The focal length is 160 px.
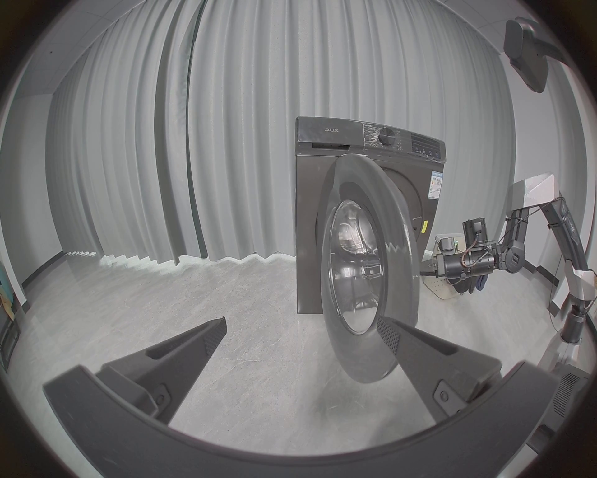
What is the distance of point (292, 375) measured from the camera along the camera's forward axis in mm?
494

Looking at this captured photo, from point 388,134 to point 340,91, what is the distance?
0.71m

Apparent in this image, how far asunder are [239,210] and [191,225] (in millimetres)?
396

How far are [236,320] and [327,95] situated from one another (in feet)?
4.67

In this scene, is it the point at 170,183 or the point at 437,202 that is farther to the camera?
the point at 170,183

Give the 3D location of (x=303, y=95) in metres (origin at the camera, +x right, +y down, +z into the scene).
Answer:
(0.039, -0.907, 0.818)

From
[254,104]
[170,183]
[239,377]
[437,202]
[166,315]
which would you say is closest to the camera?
[239,377]

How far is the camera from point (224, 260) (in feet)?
4.10

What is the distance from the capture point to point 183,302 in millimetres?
804

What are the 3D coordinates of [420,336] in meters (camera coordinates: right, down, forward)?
(0.060, 0.048, 0.060)

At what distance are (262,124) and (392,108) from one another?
90.9 centimetres

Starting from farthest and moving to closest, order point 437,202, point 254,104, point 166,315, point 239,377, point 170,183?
point 170,183 → point 254,104 → point 166,315 → point 437,202 → point 239,377

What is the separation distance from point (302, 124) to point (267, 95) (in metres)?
0.72

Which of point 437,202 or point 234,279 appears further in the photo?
point 234,279

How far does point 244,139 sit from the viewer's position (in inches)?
35.91

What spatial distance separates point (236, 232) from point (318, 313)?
78.7 centimetres

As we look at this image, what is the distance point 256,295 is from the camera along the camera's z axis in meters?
0.91

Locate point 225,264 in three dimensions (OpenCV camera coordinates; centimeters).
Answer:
(-56.2, 20.5, 119.8)

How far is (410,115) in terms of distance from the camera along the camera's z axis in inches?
34.29

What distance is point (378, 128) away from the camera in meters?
0.43

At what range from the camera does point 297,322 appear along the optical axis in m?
0.73

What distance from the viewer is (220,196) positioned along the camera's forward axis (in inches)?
41.19

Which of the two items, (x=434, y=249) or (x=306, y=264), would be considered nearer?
(x=306, y=264)
